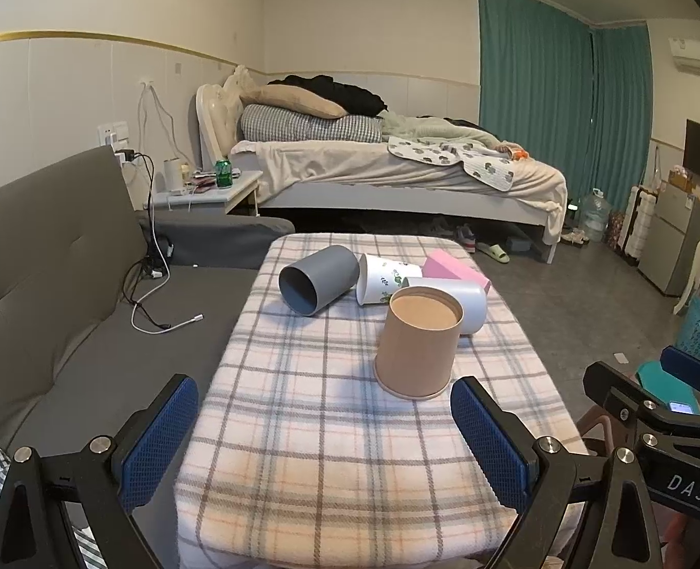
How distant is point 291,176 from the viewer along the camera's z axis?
1.553 meters

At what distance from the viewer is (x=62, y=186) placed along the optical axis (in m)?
0.521

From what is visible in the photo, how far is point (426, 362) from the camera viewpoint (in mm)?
282

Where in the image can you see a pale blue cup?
(464,300)

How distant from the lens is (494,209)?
62.74 inches

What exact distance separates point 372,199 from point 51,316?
4.796ft

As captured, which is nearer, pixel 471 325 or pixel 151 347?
pixel 471 325

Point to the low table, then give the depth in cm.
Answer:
[315, 431], 26.5 cm

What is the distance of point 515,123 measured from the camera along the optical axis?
2672mm

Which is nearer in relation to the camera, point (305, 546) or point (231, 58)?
point (305, 546)

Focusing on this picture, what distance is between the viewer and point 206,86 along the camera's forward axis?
130.7 centimetres

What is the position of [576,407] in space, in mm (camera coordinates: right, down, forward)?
(805, 418, 833)

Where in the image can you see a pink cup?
(453,269)

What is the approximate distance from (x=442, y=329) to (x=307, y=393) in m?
0.146

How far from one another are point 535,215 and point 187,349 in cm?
182.4

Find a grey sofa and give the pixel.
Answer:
(17, 287)

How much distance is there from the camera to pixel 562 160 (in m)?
2.803

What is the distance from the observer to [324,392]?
30.7 centimetres

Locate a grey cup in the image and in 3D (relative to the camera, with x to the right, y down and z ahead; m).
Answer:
[318, 280], at (-0.039, -0.005, 0.390)

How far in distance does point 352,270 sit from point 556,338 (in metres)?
1.173

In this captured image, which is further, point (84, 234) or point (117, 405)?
point (84, 234)

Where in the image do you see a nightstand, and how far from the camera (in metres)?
(204, 192), 1.114 metres

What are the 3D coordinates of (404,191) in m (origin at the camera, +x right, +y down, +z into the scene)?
(0.288, -0.476, 1.569)
